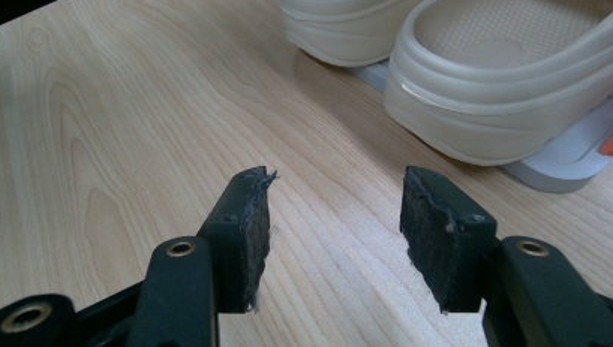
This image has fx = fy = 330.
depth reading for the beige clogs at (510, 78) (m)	0.125
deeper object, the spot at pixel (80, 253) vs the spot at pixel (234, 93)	spot at pixel (234, 93)
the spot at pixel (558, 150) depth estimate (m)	0.164
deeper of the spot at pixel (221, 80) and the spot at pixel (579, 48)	spot at pixel (221, 80)
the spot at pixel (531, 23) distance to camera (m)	0.173
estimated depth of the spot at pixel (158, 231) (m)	0.189
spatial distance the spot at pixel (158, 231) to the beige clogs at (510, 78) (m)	0.190
